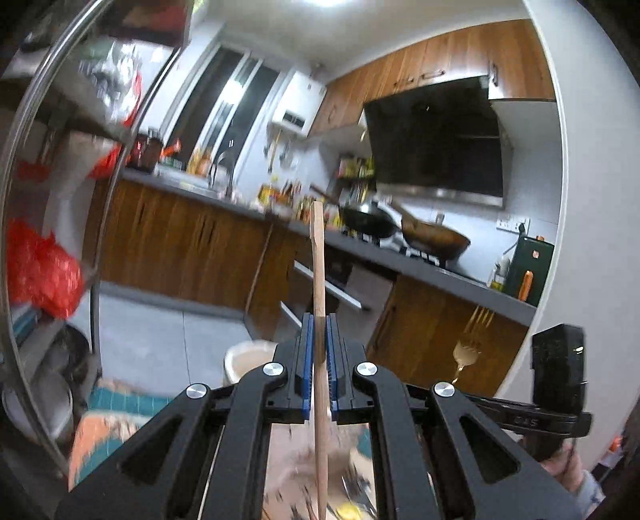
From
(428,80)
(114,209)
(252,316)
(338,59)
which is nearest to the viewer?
(428,80)

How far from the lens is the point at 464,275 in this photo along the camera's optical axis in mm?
1031

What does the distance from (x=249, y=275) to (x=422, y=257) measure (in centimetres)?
110.8

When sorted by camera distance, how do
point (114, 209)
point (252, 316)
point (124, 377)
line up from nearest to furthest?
point (124, 377) < point (114, 209) < point (252, 316)

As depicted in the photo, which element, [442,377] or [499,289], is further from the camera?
[499,289]

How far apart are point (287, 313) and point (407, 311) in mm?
592

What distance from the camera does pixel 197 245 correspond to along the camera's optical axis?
54.28 inches

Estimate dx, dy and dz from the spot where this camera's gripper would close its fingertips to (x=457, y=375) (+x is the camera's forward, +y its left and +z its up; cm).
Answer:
(34.3, -33.5, -23.5)

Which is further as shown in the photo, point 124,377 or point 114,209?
point 114,209

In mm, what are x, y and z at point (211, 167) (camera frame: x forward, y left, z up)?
(1808, 883, 782)

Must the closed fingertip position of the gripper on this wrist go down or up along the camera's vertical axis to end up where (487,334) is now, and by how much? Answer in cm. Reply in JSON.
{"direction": "down", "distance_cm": 13.0}

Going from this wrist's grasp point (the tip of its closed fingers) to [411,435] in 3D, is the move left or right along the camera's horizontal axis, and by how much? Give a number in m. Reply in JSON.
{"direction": "right", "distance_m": 0.025}

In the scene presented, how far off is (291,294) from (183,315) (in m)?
0.801

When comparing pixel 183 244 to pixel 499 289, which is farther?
pixel 183 244

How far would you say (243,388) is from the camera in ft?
0.229

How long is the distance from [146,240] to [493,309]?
1.609 m

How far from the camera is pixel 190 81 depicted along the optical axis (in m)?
1.490

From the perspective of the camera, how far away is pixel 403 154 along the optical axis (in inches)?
50.60

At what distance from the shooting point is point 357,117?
1.406m

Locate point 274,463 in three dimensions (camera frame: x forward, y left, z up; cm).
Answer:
(15.4, 3.6, -17.0)

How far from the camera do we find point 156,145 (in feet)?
3.945

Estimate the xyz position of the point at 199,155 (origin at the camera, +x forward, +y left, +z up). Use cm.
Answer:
(174.8, 98.5, 88.4)

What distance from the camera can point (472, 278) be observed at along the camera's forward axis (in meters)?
0.993

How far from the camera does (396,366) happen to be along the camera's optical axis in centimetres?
62.9

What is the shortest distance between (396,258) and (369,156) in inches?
54.03

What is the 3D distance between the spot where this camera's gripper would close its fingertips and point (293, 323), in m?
0.942

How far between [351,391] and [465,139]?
49.20 inches
